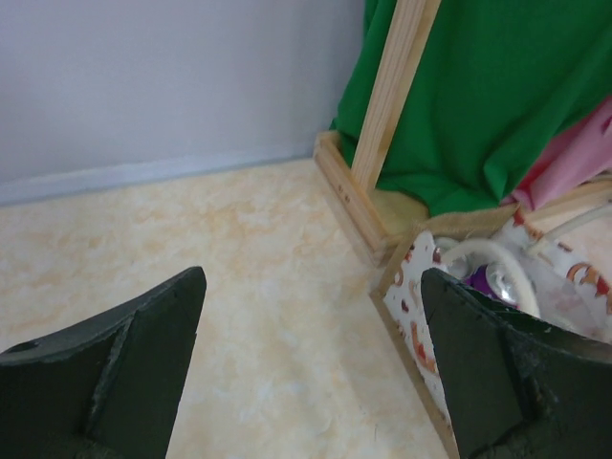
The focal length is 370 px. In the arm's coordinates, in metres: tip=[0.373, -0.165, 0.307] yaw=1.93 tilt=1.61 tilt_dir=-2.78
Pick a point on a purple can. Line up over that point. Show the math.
Purple can: pixel (490, 279)
Spot straight below the gripper: (279, 448)
Error right in the image ≈ 0.201 m
Error up in the image ≈ 0.134 m
Image right, in the arm's axes = (cos(yaw), sin(yaw)) = (cos(1.93), sin(1.93)) = (-0.352, 0.936)
Image up, in the arm's axes = (-sin(yaw), cos(yaw)) = (-0.936, -0.352)
Move = error right × image right + error up × image up = 0.201 × (-0.352, 0.936) + 0.134 × (-0.936, -0.352) = (-0.196, 0.141) m
Goal = tip + move = (0.373, -0.165) + (-0.196, 0.141) = (0.177, -0.024) m
Distance to move = √((-0.196)² + 0.141²) = 0.241 m
Lined up before the move (within 0.02 m)? 0.241 ≥ 0.02, so no
